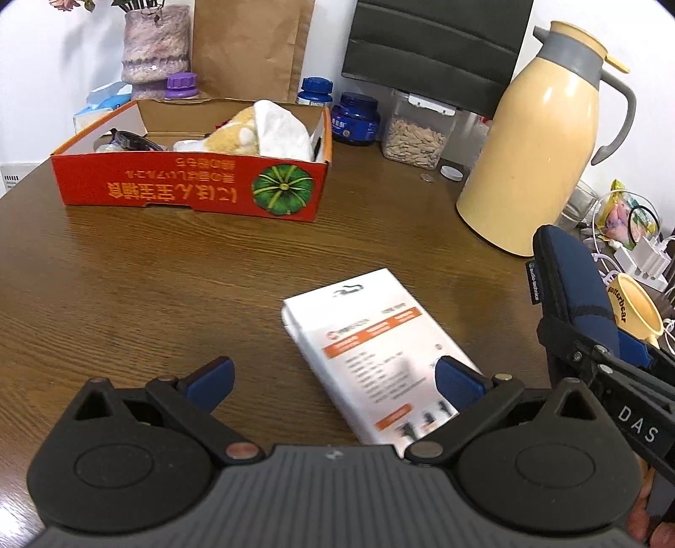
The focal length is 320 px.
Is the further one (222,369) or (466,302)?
(466,302)

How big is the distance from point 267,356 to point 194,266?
0.108m

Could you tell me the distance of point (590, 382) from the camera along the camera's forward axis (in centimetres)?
10.2

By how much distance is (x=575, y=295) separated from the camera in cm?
13.6

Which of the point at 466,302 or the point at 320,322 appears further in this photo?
the point at 466,302

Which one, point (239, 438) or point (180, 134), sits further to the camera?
point (180, 134)

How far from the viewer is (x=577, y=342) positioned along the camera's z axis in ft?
0.385

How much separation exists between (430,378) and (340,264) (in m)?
0.136

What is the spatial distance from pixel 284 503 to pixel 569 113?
39.6 centimetres

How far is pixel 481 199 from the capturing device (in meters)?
0.354

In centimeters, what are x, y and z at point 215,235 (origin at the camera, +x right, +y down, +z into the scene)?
(-11.4, -4.4, 28.1)

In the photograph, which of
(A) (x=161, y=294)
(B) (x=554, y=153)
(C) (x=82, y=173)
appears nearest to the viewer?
(A) (x=161, y=294)

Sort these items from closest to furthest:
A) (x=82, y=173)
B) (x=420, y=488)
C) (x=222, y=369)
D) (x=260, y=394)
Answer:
(x=420, y=488), (x=222, y=369), (x=260, y=394), (x=82, y=173)

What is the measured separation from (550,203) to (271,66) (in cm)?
45.8

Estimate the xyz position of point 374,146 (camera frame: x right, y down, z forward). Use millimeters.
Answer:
(70, -241, 525)

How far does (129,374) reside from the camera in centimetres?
17.0

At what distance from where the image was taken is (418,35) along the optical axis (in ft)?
1.107

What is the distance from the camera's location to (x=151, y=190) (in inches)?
10.81

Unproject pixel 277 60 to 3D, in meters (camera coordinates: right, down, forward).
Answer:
(-0.094, -0.357, 0.413)

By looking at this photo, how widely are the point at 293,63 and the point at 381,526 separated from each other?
1.869ft

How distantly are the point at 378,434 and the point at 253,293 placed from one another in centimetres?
14.3

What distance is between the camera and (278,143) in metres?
0.310

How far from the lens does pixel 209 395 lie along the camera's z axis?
112 mm
